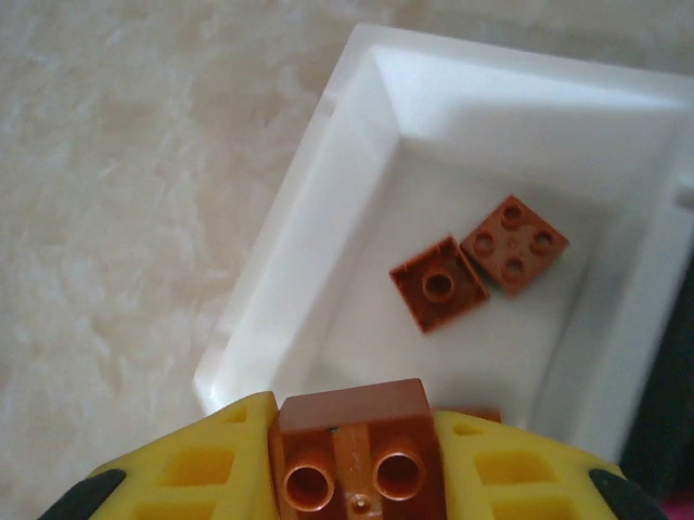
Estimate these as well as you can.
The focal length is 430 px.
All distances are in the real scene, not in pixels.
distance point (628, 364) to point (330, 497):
8.4 centimeters
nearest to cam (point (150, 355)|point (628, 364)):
point (628, 364)
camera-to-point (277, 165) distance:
24.5 centimeters
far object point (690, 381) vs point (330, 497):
point (690, 381)
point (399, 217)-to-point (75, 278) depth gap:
5.6 centimeters
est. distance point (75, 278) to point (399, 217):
21.2 centimeters
